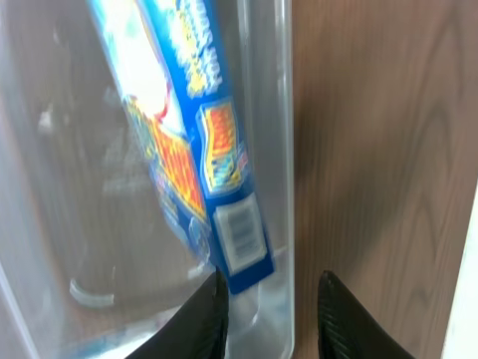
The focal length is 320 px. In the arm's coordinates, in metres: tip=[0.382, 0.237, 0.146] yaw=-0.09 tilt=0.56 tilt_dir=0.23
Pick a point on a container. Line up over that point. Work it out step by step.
Container: at (80, 270)
Where the gripper would land: (159, 177)
Gap right in the picture ≈ -0.056 m
Gap up in the picture ≈ -0.059 m
Picture right, in the arm's axes = (cos(yaw), sin(yaw)) = (cos(-0.09), sin(-0.09)) = (0.996, -0.090)
Picture up, in the arm's axes = (-sin(yaw), cos(yaw)) = (0.090, 0.996)
Move = gap right × picture right + gap up × picture up = -0.056 × (0.996, -0.090) + (-0.059) × (0.090, 0.996) = (-0.061, -0.054) m
New position = tip + move = (0.382, 0.237) + (-0.061, -0.054) = (0.321, 0.183) m
Distance to move = √((-0.061)² + (-0.054)²) = 0.081 m
Lined up before the move (within 0.02 m)? 0.081 ≥ 0.02, so no
